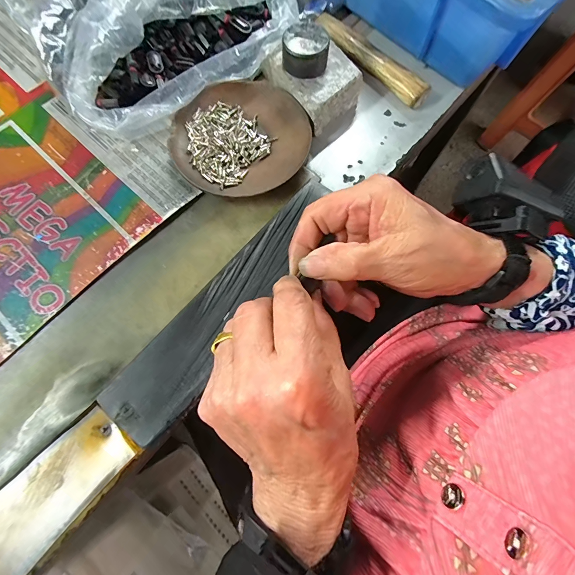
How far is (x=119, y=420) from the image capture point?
20.0 centimetres

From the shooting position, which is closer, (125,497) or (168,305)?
(168,305)

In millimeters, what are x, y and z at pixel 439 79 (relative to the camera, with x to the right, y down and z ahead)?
(149, -203, 302)

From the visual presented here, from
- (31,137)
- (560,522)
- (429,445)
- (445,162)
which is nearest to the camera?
(560,522)

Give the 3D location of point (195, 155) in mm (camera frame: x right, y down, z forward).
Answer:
(-76, -109, 256)

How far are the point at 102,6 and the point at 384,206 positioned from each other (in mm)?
276

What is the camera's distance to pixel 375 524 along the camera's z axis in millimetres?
188

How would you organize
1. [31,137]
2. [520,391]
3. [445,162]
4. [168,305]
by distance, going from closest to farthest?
[520,391], [168,305], [31,137], [445,162]

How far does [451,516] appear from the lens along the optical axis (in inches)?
6.29

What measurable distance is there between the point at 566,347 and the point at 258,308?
0.19 metres

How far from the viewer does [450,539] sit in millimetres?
154

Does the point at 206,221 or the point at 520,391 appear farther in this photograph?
the point at 206,221

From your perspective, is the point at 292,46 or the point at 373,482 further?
the point at 292,46

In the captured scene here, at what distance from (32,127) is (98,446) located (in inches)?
10.89

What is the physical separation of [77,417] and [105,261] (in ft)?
0.36

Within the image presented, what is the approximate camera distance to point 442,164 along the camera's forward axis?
106.6cm

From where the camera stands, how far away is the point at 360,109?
0.29 m

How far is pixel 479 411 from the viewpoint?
18.6 cm

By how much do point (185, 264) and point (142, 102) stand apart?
142 mm

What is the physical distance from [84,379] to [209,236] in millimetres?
134

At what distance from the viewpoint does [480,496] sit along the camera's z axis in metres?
0.16

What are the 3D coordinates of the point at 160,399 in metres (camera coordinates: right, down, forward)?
(-0.084, 0.074, 0.203)

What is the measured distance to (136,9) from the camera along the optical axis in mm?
265
